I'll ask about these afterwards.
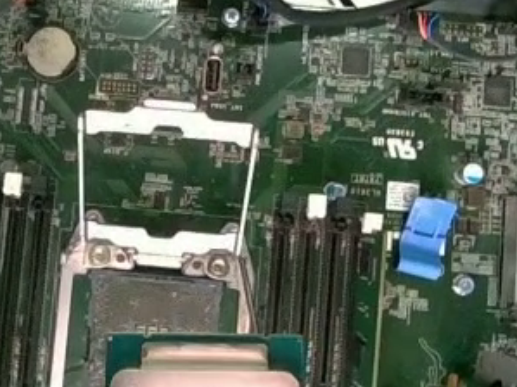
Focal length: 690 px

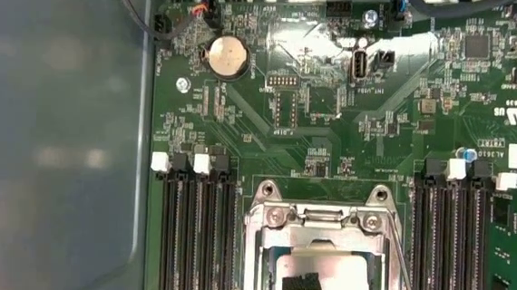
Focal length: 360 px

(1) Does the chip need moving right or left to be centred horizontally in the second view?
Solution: Left.
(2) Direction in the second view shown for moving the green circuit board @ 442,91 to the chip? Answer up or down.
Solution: Up.
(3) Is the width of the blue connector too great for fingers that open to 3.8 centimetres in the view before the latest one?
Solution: No.
